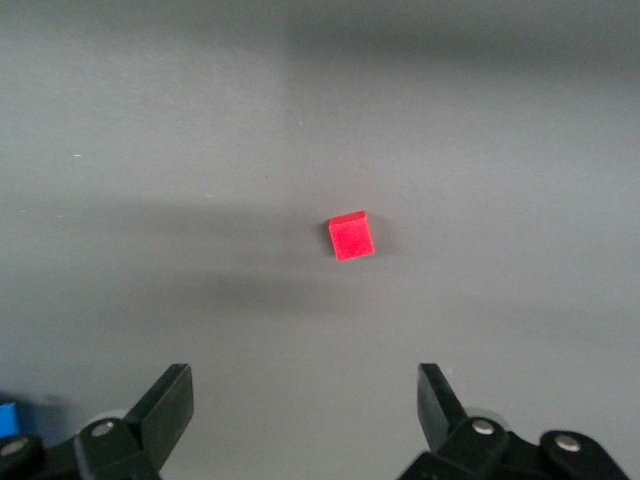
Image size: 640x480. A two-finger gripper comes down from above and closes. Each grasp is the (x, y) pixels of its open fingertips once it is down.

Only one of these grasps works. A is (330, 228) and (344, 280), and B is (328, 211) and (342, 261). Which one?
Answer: B

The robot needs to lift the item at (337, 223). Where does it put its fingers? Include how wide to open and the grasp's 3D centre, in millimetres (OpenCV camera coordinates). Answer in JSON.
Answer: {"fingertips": [[323, 239], [379, 226]], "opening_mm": 58, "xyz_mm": [28, -8, 388]}

